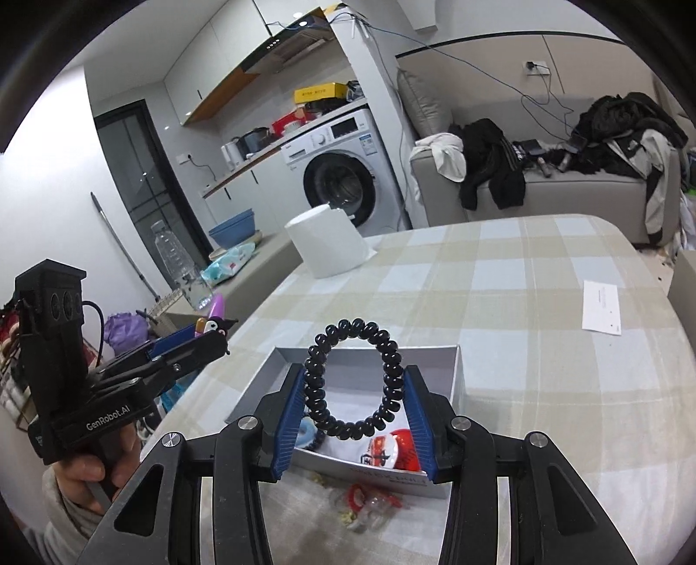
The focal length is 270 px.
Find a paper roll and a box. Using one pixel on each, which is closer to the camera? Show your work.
Paper roll: at (327, 240), depth ≈ 48.0 cm
Box: at (332, 89), depth ≈ 113.5 cm
Depths: 48.0 < 113.5
Closer to the camera: paper roll
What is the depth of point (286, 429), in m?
0.078
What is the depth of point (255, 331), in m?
0.443
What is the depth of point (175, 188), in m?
1.767
